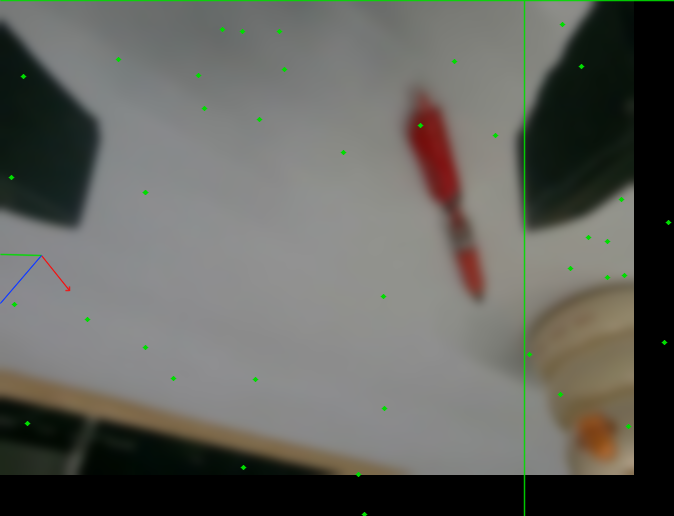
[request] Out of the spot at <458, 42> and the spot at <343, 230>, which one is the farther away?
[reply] The spot at <343, 230>
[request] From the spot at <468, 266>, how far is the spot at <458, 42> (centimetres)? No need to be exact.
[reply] 12cm
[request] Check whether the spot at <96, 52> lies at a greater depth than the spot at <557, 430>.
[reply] No
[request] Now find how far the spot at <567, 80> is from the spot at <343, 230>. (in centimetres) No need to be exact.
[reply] 17cm
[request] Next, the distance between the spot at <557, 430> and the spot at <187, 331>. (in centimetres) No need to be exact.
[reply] 37cm
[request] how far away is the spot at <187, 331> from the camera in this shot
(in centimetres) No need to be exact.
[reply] 30cm
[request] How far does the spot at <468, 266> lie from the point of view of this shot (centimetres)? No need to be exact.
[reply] 24cm
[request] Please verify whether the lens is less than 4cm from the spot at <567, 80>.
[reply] No
